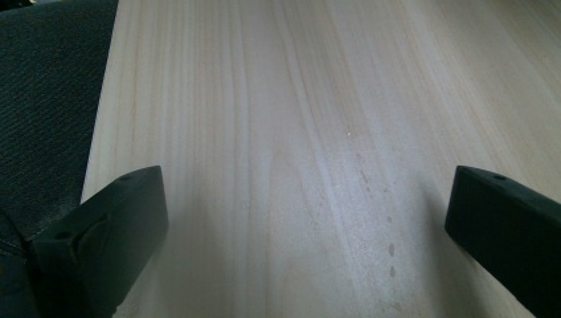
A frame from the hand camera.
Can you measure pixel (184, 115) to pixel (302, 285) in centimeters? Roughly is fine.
8 cm
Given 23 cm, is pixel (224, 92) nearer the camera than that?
yes
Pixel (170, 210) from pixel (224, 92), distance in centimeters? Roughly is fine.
5 cm
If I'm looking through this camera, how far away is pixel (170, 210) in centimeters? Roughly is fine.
10 cm
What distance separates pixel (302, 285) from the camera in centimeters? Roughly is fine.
9 cm
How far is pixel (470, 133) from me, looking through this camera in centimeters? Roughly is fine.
11 cm
